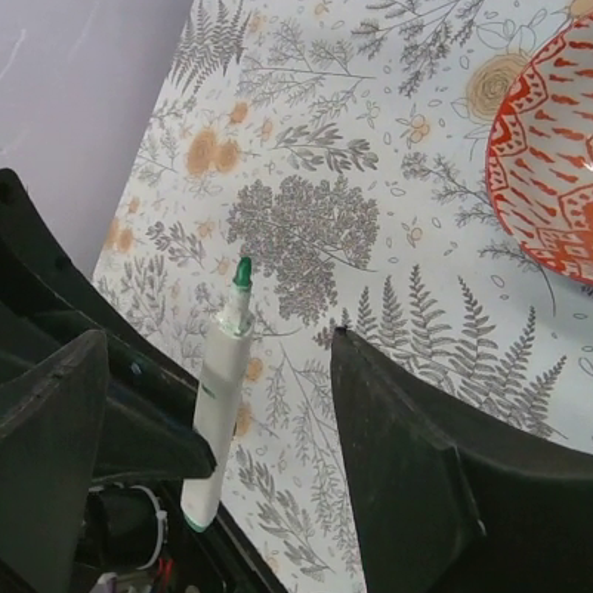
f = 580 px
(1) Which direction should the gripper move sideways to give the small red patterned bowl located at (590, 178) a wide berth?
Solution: Left.
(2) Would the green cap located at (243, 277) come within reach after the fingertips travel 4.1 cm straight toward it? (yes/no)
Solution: Yes.
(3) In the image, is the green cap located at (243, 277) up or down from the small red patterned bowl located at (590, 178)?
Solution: Down.
